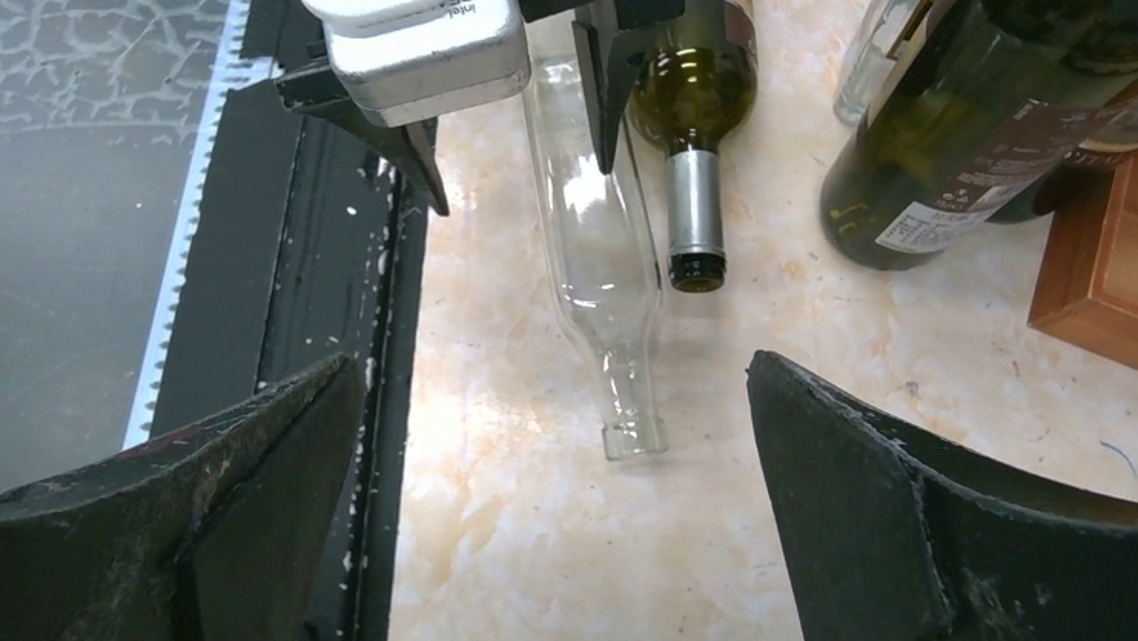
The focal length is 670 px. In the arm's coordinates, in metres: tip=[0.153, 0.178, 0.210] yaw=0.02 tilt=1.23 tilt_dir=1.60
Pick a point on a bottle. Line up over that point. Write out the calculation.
Bottle: at (1080, 5)
Spot straight below the gripper: (568, 460)
Error right in the image ≈ 0.155 m
Error up in the image ≈ 0.113 m
Image right, in the arm's axes = (cos(yaw), sin(yaw)) = (cos(0.02), sin(0.02)) = (1.000, 0.020)
Image up, in the arm's axes = (-sin(yaw), cos(yaw)) = (-0.020, 1.000)
Move = error right × image right + error up × image up = 0.155 × (1.000, 0.020) + 0.113 × (-0.020, 1.000) = (0.153, 0.116) m
New position = tip + move = (0.153, 0.178) + (0.153, 0.116) = (0.306, 0.294) m
Distance to move = √(0.153² + 0.116²) = 0.192 m
Lined up before the move (within 0.02 m)? 0.192 ≥ 0.02, so no
